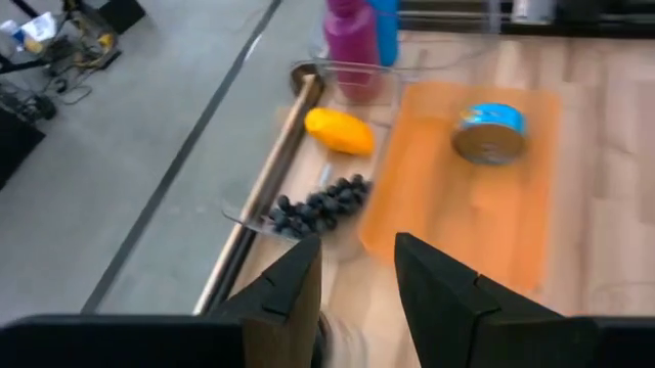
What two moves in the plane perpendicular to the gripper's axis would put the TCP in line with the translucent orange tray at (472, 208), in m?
Right 0.17 metres, down 0.12 metres.

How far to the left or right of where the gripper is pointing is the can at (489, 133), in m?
Right 0.18 metres.

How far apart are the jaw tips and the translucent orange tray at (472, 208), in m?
0.36 metres.

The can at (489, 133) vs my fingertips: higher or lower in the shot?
Higher.

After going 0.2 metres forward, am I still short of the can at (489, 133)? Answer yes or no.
Yes.

